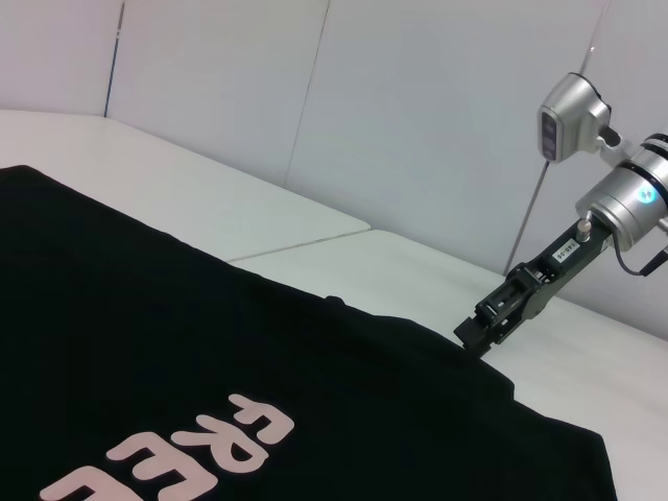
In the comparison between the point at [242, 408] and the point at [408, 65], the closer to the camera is the point at [242, 408].
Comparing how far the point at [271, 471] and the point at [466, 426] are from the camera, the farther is the point at [466, 426].
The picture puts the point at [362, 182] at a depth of 0.90 meters.
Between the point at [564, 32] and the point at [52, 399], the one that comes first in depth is the point at [52, 399].
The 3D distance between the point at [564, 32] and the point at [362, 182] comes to 0.31 meters.
